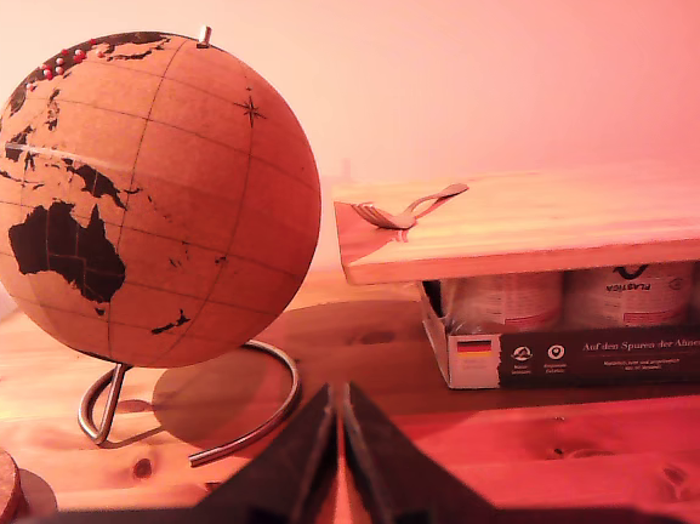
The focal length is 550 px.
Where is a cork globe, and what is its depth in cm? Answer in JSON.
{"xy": [147, 197], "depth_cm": 32.5}
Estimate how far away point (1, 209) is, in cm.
34.1
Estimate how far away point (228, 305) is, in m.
0.371
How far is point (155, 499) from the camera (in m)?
0.380
